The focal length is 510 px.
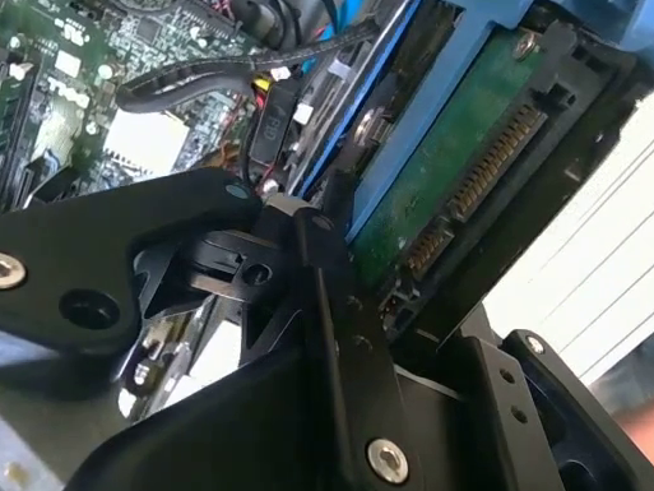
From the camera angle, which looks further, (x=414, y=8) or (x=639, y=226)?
(x=639, y=226)

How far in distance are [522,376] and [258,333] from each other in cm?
5.5

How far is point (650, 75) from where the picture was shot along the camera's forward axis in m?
0.079

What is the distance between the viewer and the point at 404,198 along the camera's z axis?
0.117m

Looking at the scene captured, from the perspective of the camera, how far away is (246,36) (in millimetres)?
309

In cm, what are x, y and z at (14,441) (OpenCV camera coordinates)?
(-3.8, 2.4, 6.4)

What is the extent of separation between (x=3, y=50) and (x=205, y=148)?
0.129m

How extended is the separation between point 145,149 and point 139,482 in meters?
0.318

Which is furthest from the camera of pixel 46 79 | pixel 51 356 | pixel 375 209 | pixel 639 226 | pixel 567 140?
pixel 639 226

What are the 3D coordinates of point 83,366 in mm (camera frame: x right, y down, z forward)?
(-31, 15, 66)

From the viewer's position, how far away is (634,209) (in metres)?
0.368

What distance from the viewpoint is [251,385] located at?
76 mm

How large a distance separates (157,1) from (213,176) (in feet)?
0.795

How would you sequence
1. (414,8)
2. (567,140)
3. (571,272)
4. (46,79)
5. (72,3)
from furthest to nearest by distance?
(571,272) > (46,79) > (72,3) > (414,8) > (567,140)

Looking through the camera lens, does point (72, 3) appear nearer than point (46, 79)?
Yes

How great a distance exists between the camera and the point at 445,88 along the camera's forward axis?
4.53 inches

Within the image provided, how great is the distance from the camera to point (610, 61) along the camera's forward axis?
8.1cm

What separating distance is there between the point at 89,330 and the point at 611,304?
445mm

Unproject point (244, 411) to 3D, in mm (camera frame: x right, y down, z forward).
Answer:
(-12, 23, 72)

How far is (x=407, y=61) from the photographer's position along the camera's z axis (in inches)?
6.08

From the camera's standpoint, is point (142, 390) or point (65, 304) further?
point (142, 390)

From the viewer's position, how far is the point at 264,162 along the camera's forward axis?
11.34 inches

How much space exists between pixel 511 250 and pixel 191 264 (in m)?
0.065
